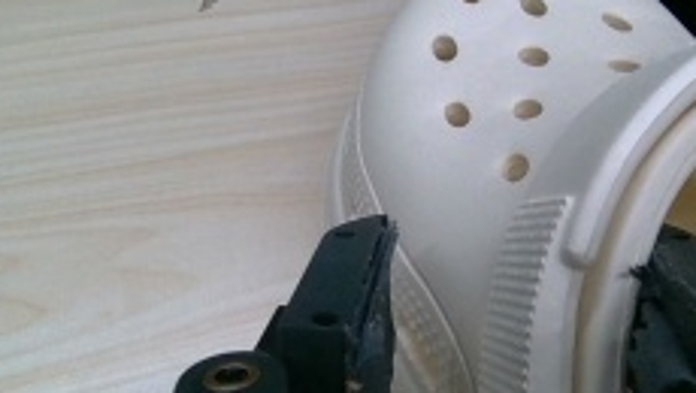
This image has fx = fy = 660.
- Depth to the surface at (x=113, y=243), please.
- 21.5 cm
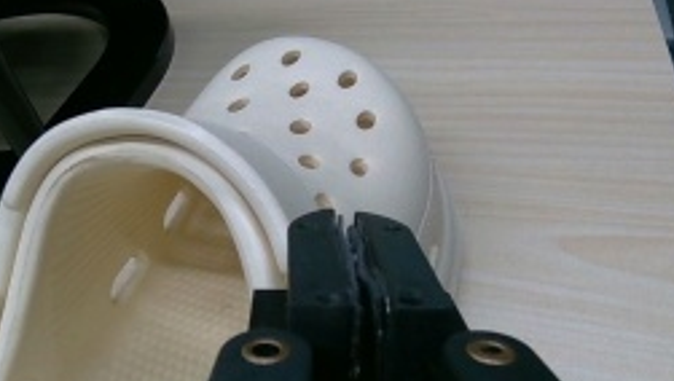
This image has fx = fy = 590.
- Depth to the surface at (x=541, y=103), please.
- 28.7 cm
